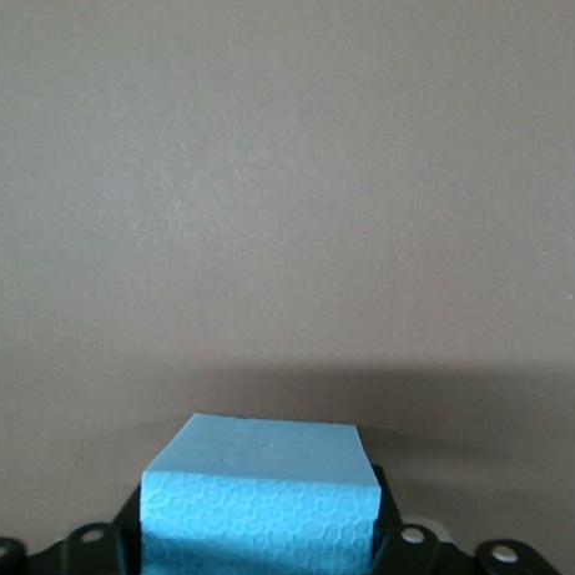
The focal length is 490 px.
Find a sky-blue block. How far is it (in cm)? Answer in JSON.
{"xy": [261, 508], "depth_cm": 12.4}
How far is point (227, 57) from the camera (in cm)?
17.2
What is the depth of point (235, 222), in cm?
17.5
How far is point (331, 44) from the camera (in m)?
0.172
